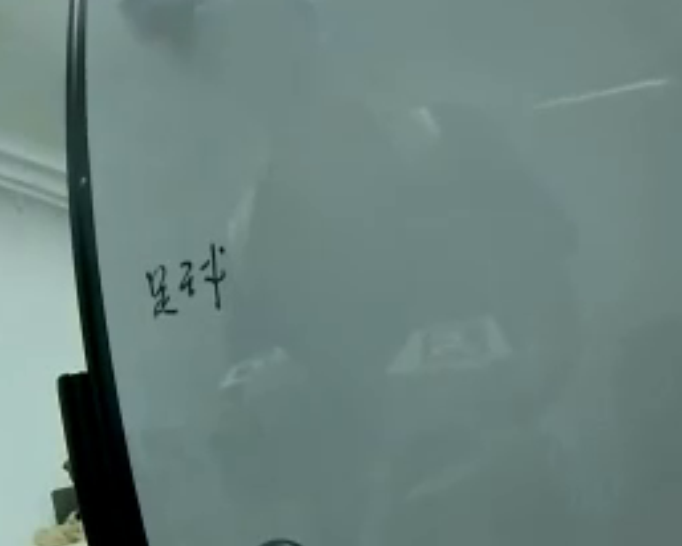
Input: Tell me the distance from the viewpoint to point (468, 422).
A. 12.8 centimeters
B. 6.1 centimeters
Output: A
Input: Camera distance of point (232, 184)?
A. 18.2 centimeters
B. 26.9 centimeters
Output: A
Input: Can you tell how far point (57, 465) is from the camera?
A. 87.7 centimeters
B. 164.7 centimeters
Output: B
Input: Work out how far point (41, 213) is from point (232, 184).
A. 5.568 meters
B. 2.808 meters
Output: B
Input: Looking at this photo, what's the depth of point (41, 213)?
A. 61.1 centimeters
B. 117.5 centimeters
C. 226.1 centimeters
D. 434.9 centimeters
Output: C
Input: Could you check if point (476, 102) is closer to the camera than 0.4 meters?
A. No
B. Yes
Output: B
